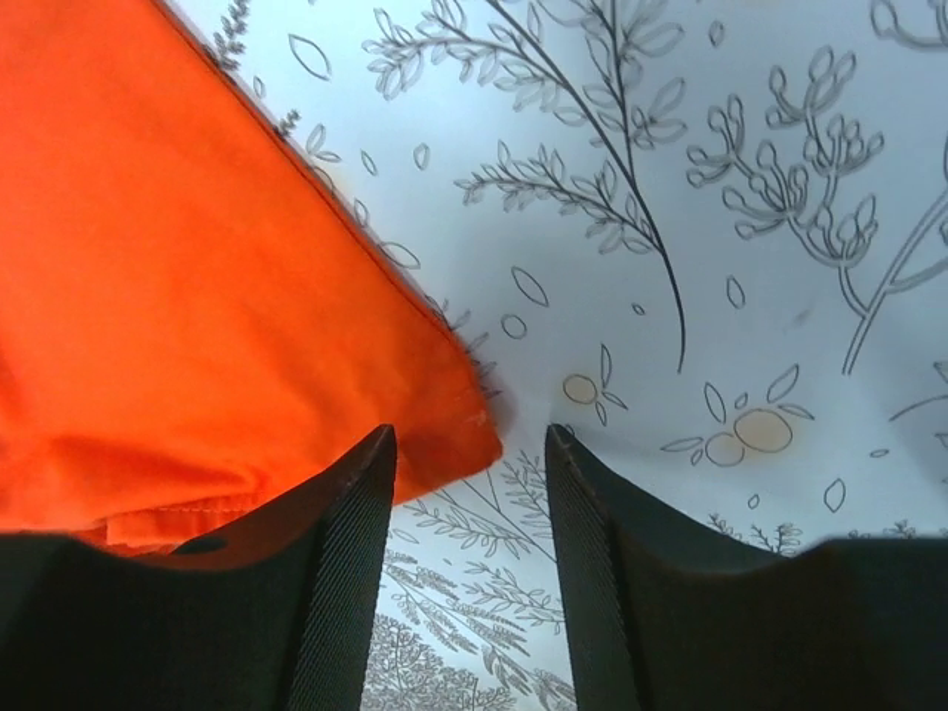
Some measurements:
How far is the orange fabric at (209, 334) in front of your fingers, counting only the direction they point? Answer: ~27 millimetres
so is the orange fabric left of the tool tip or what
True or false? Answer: True
